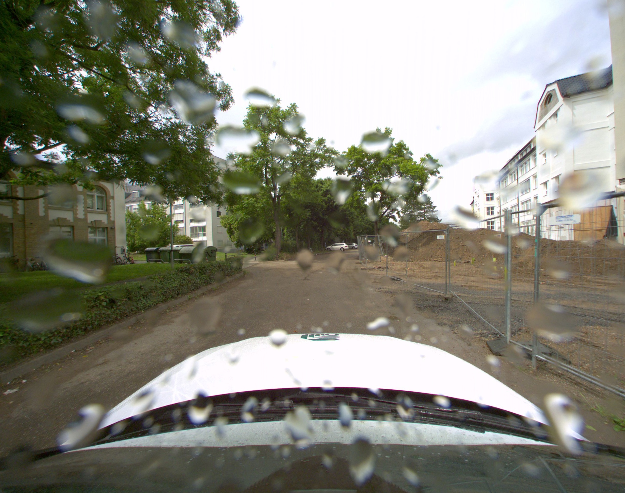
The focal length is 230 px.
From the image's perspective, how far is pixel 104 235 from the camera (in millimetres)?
20470

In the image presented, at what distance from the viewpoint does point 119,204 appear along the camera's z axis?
20.9 metres

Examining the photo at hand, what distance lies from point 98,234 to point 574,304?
28988 mm

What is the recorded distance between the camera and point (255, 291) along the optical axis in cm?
779

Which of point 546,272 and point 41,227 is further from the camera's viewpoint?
point 41,227

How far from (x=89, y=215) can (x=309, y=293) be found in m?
22.2

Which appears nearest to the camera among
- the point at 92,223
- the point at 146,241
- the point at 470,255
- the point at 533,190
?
the point at 470,255

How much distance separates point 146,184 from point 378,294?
7633 mm

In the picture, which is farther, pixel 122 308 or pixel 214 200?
pixel 214 200

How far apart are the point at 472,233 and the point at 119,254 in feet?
95.6

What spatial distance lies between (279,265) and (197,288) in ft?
32.6

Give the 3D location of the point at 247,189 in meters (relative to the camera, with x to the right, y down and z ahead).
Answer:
(-3.03, -2.38, 10.13)

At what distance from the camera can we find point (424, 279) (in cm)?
995

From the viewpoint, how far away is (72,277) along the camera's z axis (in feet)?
33.3

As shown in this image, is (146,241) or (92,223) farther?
(146,241)

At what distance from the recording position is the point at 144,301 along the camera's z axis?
199 inches

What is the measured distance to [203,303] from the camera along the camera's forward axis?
20.3ft

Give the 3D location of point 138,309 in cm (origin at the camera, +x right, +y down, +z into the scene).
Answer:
(-369, 131, 482)

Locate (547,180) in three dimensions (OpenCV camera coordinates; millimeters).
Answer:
(30263, -8390, 30719)

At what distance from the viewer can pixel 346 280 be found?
32.3 feet

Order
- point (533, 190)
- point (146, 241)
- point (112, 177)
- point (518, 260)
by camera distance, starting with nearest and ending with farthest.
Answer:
point (112, 177), point (518, 260), point (146, 241), point (533, 190)

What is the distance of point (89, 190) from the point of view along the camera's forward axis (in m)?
16.4

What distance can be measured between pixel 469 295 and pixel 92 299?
853 centimetres
